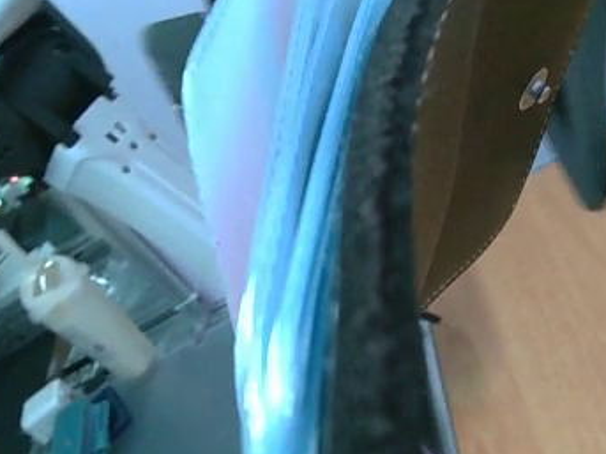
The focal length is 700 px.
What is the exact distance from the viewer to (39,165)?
44.4cm

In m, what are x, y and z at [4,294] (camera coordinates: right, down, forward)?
(-0.585, 0.133, 1.356)

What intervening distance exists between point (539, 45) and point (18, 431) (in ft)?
11.117

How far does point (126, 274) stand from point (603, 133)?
977mm

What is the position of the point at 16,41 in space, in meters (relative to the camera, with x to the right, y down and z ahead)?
(-0.176, -0.113, 0.442)

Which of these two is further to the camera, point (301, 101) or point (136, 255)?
point (136, 255)

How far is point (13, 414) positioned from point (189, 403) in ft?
9.373

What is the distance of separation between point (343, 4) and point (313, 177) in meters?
0.027

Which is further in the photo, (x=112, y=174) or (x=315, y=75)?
(x=112, y=174)

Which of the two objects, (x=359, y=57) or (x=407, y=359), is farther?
(x=359, y=57)

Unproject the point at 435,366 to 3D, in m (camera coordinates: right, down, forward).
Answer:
(0.113, 0.119, 0.584)

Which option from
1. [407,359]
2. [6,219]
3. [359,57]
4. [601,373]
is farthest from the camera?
[6,219]

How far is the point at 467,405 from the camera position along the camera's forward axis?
1.753ft

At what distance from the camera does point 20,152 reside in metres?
0.438

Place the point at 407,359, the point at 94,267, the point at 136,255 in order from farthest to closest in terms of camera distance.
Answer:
the point at 94,267 > the point at 136,255 > the point at 407,359

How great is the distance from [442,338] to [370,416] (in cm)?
56.7

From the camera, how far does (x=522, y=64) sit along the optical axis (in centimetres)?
10.9

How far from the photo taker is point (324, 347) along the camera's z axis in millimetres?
64

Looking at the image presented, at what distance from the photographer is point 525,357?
535mm

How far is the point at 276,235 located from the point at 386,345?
0.78 inches

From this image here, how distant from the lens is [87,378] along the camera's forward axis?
0.978 m

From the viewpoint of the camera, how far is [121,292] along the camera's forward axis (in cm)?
109.8

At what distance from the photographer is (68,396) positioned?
2.834 ft
